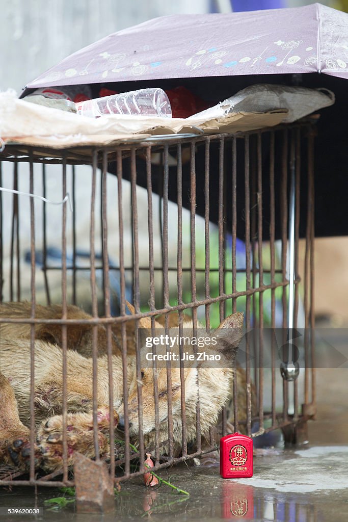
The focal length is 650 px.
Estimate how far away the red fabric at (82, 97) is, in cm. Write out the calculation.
Edges: (73, 101), (89, 97)
True size ≈ 11.0 cm
Size in pixels = sqrt((89 - 73)^2 + (101 - 97)^2) = 16 px
Distance = focal length * true size / size in pixels = 650 * 11.0 / 16 = 446.9 cm
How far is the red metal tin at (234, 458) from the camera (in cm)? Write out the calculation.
Edges: (235, 432), (235, 478)
True size ≈ 25.5 cm
Size in pixels = 478 - 432 = 46 px
Distance = focal length * true size / size in pixels = 650 * 25.5 / 46 = 360.3 cm
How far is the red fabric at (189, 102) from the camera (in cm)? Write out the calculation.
Edges: (172, 115), (208, 104)
True size ≈ 24.1 cm
Size in pixels = sqrt((208 - 172)^2 + (115 - 104)^2) = 38 px
Distance = focal length * true size / size in pixels = 650 * 24.1 / 38 = 412.2 cm
